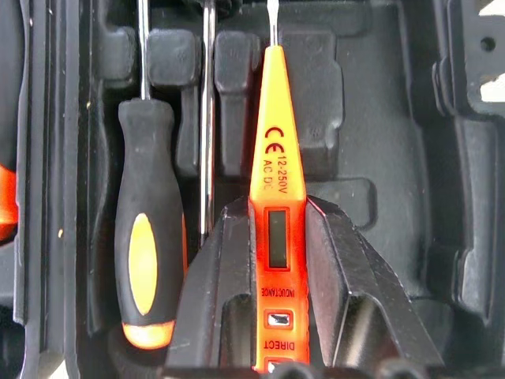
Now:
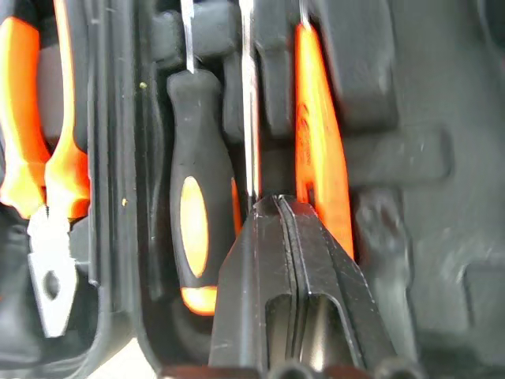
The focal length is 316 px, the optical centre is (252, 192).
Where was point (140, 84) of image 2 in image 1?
[86, 105]
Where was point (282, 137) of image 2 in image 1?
[234, 179]
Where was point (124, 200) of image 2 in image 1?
[60, 230]
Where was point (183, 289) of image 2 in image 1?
[126, 326]
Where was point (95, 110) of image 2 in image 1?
[28, 126]
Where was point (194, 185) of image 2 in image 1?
[145, 222]
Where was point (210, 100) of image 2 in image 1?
[164, 133]
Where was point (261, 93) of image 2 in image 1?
[217, 132]
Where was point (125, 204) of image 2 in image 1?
[62, 235]
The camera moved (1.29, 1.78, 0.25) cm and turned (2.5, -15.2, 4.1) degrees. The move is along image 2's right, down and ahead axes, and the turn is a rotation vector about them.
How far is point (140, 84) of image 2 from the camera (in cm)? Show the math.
Same point in image 1: (86, 105)
Lens distortion: small
Without the rotation = (86, 105) rotated by (-2.5, 15.2, -4.1) degrees = (178, 135)
Shift in y = 135 - 84 = 51 px
Pixels from centre = 135 - 192 = -57 px
Depth = (focal length · move down - pixels from centre · move ahead) / shift = (316 · 1.78 - (-57) · 0.25) / 51 = (562.48 - (-14.25)) / 51 = 576.73 / 51 = 11.3 cm
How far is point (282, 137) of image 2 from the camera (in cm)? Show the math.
Same point in image 1: (234, 179)
Lens distortion: small
Without the rotation = (234, 179) rotated by (-2.5, 15.2, -4.1) degrees = (318, 191)
Shift in y = 191 - 137 = 54 px
Pixels from centre = 191 - 192 = -1 px
Depth = (focal length · move down - pixels from centre · move ahead) / shift = (316 · 1.78 - (-1) · 0.25) / 54 = (562.48 - (-0.25)) / 54 = 562.73 / 54 = 10.4 cm
